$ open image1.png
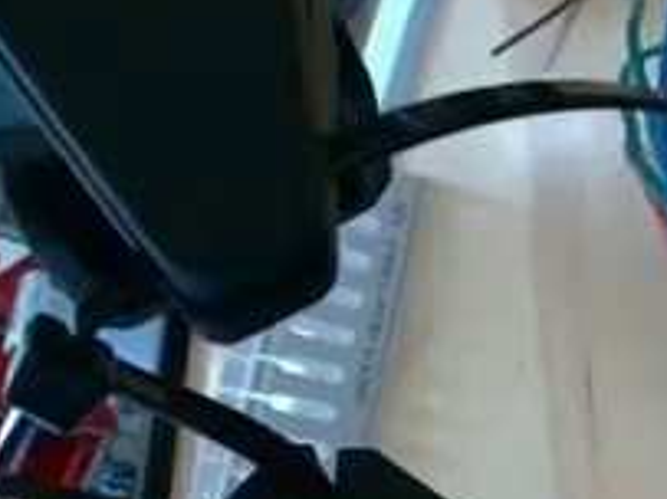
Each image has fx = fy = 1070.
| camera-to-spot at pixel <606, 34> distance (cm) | 30.9 |
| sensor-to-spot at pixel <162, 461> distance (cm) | 70.7 |
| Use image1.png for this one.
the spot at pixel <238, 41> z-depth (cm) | 8.7 |
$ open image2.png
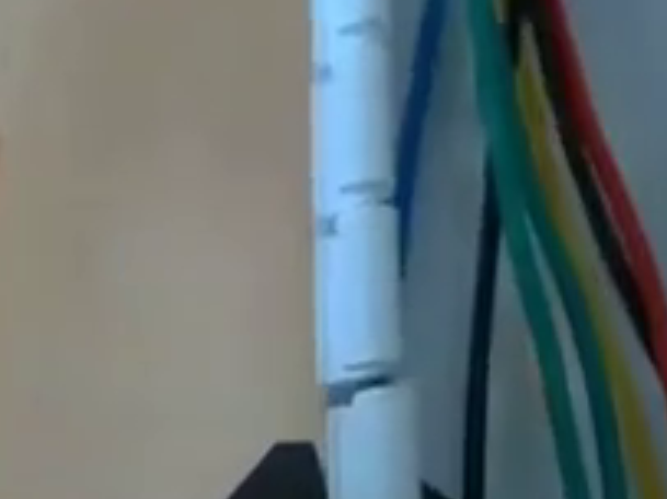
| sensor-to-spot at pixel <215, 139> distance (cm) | 16.4 |
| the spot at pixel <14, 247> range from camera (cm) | 15.6 |
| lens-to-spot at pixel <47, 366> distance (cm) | 14.9 |
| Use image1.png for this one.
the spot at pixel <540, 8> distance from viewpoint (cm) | 35.5 |
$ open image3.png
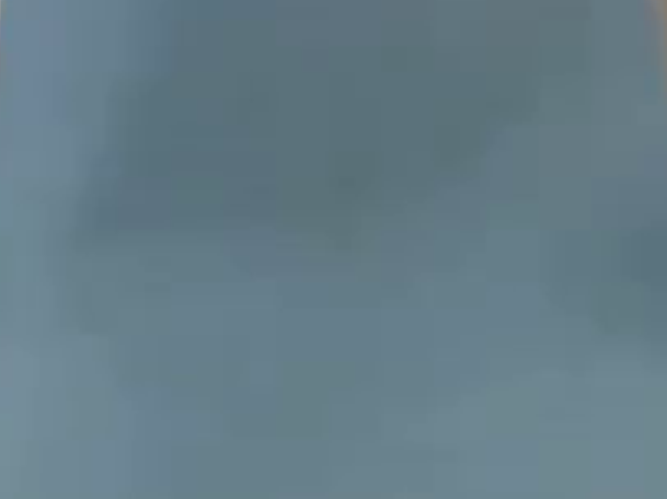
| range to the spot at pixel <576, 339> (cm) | 8.2 |
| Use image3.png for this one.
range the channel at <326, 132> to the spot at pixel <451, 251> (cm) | 1.6 |
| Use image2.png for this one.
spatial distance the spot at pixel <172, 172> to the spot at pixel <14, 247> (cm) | 2.6 |
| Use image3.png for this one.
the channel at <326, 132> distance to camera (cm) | 9.3 |
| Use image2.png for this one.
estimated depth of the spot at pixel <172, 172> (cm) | 16.2 |
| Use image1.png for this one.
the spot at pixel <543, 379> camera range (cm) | 28.5 |
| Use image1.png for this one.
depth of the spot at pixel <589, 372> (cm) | 26.5 |
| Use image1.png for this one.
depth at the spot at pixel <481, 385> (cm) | 31.9 |
